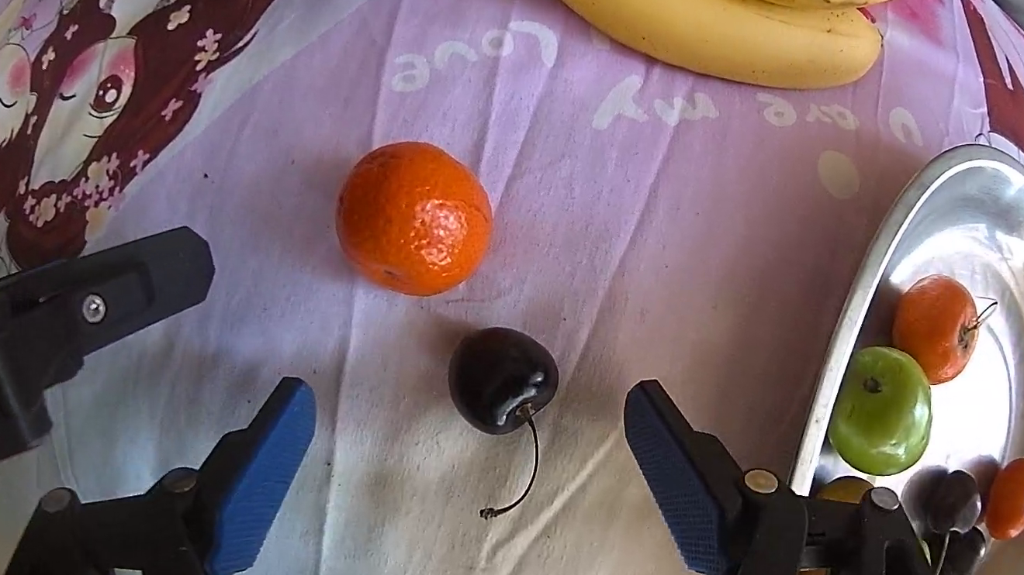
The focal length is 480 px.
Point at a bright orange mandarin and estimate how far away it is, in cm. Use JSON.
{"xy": [411, 208], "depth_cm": 10.4}
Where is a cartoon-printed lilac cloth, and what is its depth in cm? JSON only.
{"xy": [140, 76], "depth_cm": 16.0}
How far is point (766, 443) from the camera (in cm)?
11.3
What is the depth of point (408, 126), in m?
0.140
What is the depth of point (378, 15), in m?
0.150
